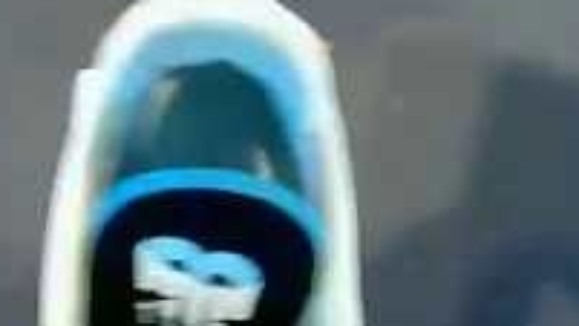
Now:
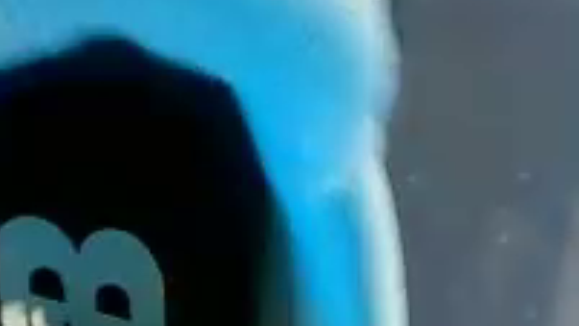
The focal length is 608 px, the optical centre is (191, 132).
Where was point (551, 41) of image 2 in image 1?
[571, 114]
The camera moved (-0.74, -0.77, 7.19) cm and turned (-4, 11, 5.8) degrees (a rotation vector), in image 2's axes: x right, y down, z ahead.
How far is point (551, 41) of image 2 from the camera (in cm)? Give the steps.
Match in image 1: (571, 114)
Lens distortion: too large to triangulate
Depth ≈ 18.2 cm
